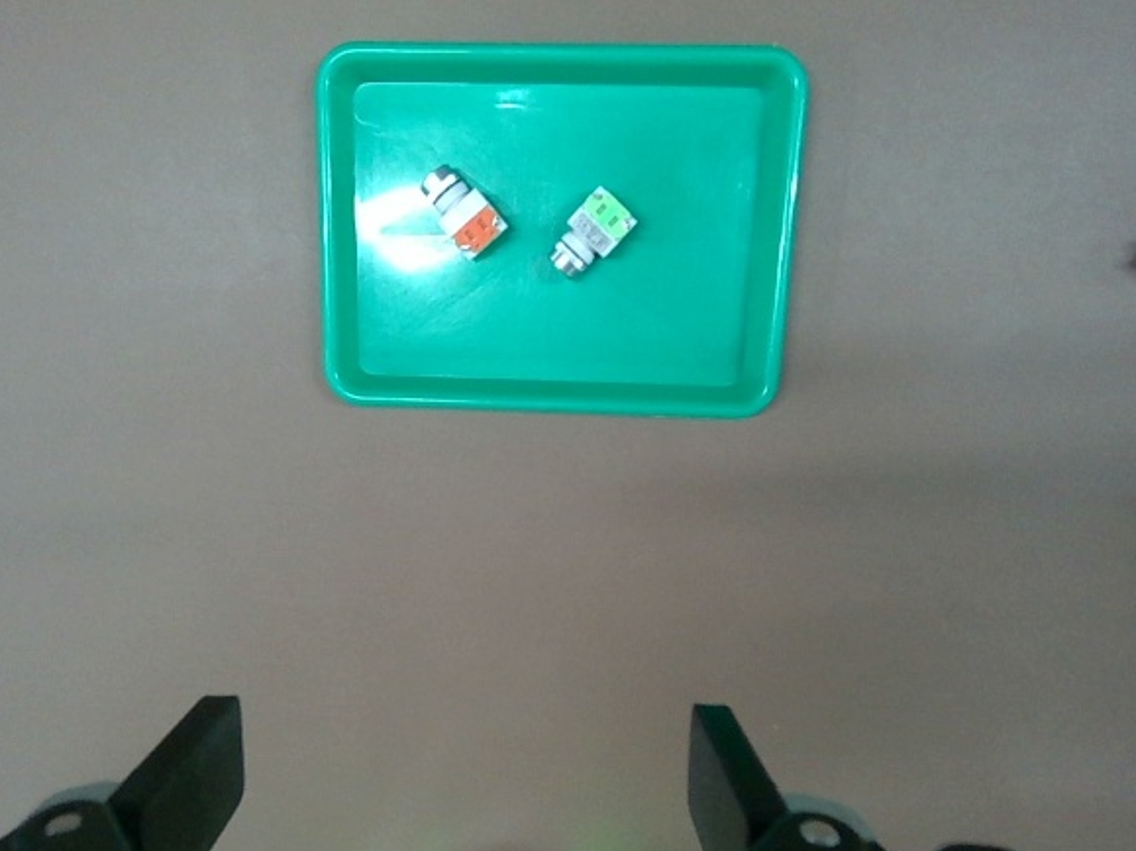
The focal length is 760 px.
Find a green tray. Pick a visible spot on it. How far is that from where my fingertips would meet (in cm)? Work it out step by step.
Where the fingertips would meet: at (466, 748), depth ≈ 16.4 cm
Green tray: at (671, 326), depth ≈ 57.3 cm
Ahead = object depth - fingertip depth = 57.3 - 16.4 = 40.9 cm
Right of the fingertips ≈ 12.9 cm
Down from the fingertips ≈ -16.4 cm
Straight-line distance = √(ahead² + right² + down²) = √(40.9² + 12.9² + (-16.4)²) = 45.9 cm
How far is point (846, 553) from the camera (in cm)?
60.7
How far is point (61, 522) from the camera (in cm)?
63.9
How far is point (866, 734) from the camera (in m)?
0.644
